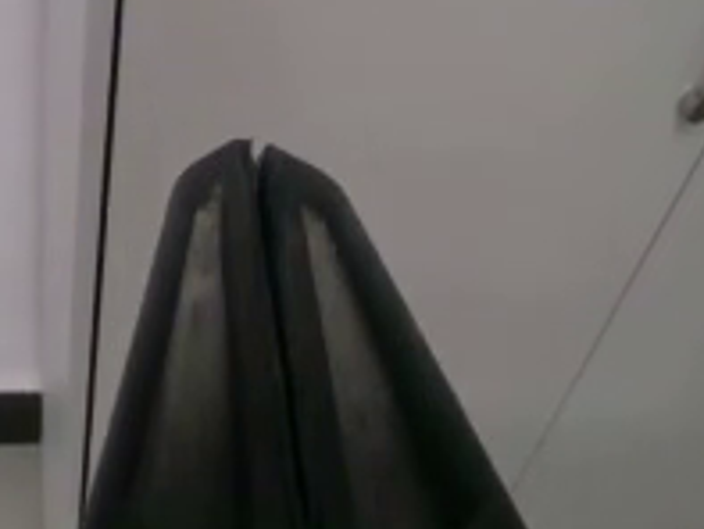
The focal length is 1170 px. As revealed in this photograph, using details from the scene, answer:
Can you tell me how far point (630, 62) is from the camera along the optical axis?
372 millimetres

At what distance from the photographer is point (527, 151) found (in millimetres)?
389

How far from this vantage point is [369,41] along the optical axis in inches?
13.29

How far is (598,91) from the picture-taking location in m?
0.377

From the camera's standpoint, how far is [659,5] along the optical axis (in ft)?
1.174

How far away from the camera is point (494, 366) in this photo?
1.555ft

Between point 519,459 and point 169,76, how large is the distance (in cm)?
27.7

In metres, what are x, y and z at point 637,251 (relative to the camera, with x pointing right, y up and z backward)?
(0.100, 0.005, -0.440)

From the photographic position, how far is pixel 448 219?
1.323 feet

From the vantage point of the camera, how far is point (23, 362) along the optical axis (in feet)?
2.401

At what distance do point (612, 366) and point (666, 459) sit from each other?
8.7 cm

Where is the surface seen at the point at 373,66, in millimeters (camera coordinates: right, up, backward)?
(5, 59, -345)

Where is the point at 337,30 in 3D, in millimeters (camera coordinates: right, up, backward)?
(-6, 67, -331)

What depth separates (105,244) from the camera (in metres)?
0.368
